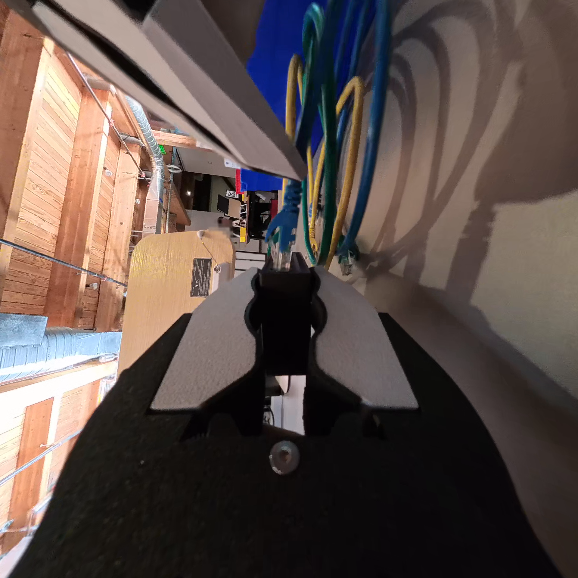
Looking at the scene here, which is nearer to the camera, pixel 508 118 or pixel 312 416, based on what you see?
pixel 508 118

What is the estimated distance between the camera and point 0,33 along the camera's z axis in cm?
267.3

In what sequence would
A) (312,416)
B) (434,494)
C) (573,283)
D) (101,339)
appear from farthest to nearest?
(101,339), (312,416), (573,283), (434,494)

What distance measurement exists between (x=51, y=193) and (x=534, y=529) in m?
5.047

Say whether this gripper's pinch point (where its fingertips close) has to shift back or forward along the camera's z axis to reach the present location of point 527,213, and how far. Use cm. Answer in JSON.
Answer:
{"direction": "back", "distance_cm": 6.2}

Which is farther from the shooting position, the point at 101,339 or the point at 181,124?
the point at 101,339

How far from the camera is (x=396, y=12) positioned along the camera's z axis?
0.164m

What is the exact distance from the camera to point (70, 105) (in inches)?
146.89

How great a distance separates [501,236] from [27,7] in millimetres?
181

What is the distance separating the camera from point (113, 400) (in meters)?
0.064

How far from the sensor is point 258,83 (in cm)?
23.6

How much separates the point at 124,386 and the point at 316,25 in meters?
0.150

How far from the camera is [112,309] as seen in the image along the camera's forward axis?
471.4 centimetres

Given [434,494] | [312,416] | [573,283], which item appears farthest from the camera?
[312,416]

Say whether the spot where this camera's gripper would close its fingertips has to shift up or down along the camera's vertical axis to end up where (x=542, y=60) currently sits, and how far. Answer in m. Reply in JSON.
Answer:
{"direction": "up", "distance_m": 0.064}

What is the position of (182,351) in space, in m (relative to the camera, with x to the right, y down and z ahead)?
(-0.034, 0.020, 0.077)

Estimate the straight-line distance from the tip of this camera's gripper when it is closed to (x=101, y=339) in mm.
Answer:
4168

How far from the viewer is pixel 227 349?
0.078 m

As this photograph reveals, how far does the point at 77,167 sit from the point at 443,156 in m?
5.351

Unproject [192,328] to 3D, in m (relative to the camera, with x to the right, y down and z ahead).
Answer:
(-0.034, 0.014, 0.086)

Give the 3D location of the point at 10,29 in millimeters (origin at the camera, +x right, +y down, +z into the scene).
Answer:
(-3104, -2893, 2699)

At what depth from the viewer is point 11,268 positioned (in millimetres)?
2914

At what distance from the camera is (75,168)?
3.802m

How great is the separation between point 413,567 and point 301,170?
11.3 cm

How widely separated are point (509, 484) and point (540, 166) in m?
0.091

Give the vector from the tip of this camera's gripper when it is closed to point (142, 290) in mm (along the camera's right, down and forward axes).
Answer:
(-280, 13, 324)

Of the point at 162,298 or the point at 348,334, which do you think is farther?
the point at 162,298
